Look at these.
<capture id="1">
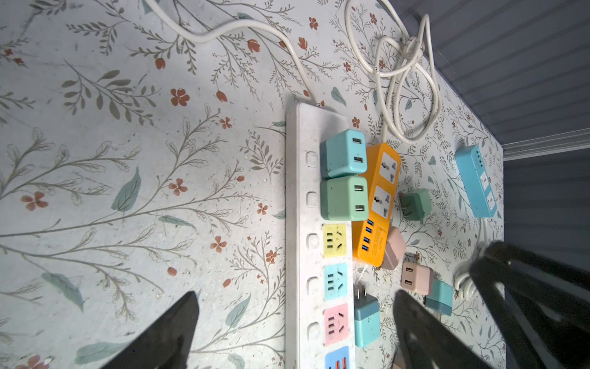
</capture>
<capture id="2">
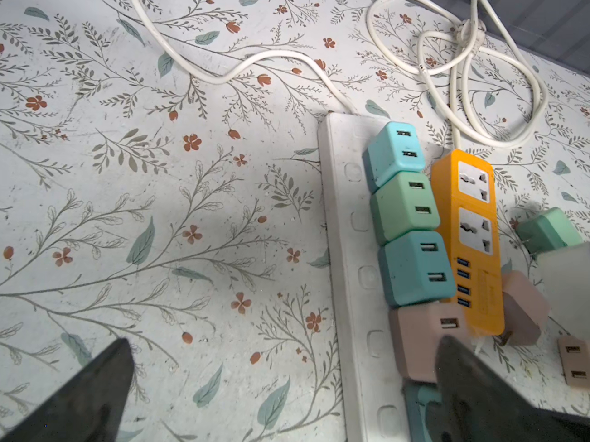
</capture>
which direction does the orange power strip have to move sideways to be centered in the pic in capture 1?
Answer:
Left
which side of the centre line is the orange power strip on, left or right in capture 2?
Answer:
Right
